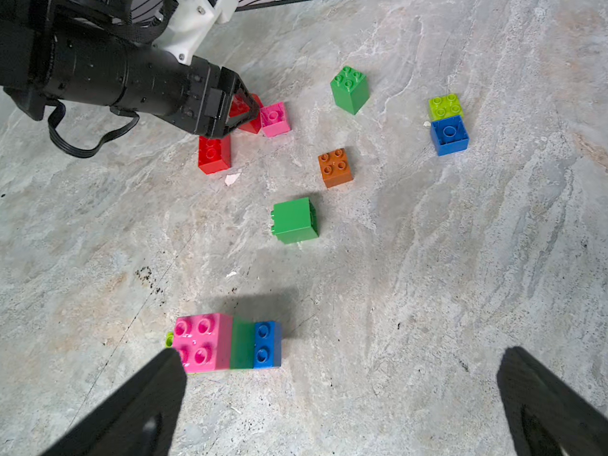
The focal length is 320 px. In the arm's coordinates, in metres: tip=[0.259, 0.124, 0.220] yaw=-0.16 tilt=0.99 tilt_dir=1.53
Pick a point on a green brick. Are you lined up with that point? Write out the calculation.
Green brick: pixel (295, 220)
Going straight down, the gripper lands at: (379, 374)
Offset right in the image ~ -0.075 m
Offset up in the image ~ 0.129 m
Image right, in the arm's axes = (cos(yaw), sin(yaw)) = (cos(-0.16), sin(-0.16)) = (0.987, -0.159)
Image up, in the arm's axes = (-sin(yaw), cos(yaw)) = (0.159, 0.987)
Move = offset right * image right + offset up * image up = -0.075 * (0.987, -0.159) + 0.129 * (0.159, 0.987) = (-0.054, 0.139) m
New position = tip + move = (0.259, 0.124) + (-0.054, 0.139) = (0.205, 0.263) m
Distance to move = sqrt((-0.054)**2 + 0.139**2) = 0.149 m
Lined up (within 0.02 m)? 0.149 >= 0.02, so no
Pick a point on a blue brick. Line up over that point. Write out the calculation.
Blue brick: pixel (451, 135)
Going straight down, the gripper lands at: (379, 374)
Offset right in the image ~ 0.093 m
Offset up in the image ~ 0.217 m
Image right, in the arm's axes = (cos(yaw), sin(yaw)) = (cos(-0.16), sin(-0.16)) = (0.987, -0.159)
Image up, in the arm's axes = (-sin(yaw), cos(yaw)) = (0.159, 0.987)
Move = offset right * image right + offset up * image up = 0.093 * (0.987, -0.159) + 0.217 * (0.159, 0.987) = (0.126, 0.199) m
New position = tip + move = (0.259, 0.124) + (0.126, 0.199) = (0.385, 0.323) m
Distance to move = sqrt(0.126**2 + 0.199**2) = 0.236 m
Lined up already (within 0.02 m)? 0.236 >= 0.02, so no
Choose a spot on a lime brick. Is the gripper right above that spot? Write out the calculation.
Lime brick: pixel (445, 107)
Going straight down, the gripper lands at: (379, 374)
Offset right in the image ~ 0.092 m
Offset up in the image ~ 0.256 m
Image right, in the arm's axes = (cos(yaw), sin(yaw)) = (cos(-0.16), sin(-0.16)) = (0.987, -0.159)
Image up, in the arm's axes = (-sin(yaw), cos(yaw)) = (0.159, 0.987)
Move = offset right * image right + offset up * image up = 0.092 * (0.987, -0.159) + 0.256 * (0.159, 0.987) = (0.132, 0.238) m
New position = tip + move = (0.259, 0.124) + (0.132, 0.238) = (0.391, 0.362) m
Distance to move = sqrt(0.132**2 + 0.238**2) = 0.272 m
Lined up (within 0.02 m)? 0.272 >= 0.02, so no
